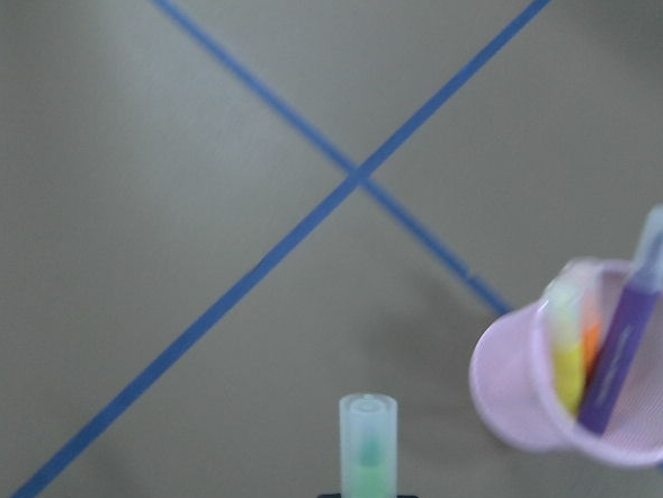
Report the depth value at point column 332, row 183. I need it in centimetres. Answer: Roughly 40 cm.
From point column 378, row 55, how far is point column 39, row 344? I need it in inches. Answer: Roughly 13 in.
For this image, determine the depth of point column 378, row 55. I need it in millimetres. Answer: Roughly 446 mm.
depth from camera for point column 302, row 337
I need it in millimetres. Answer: Roughly 356 mm.
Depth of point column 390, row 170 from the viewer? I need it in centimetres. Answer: Roughly 41 cm.
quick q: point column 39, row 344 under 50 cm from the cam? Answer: Yes.
